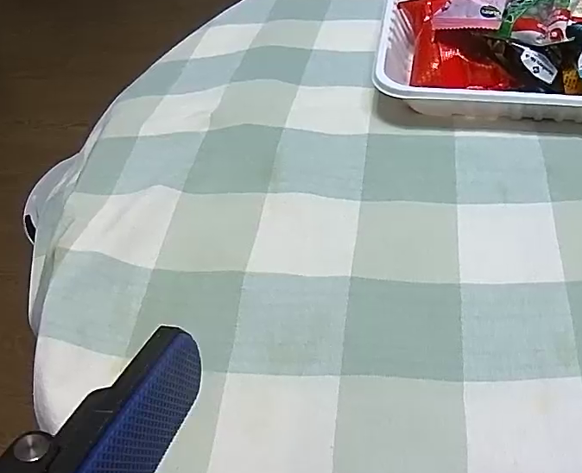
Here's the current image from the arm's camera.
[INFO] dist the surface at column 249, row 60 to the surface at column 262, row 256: 190 mm
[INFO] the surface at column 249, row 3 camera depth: 475 mm
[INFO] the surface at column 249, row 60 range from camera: 393 mm
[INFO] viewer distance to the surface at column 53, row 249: 295 mm
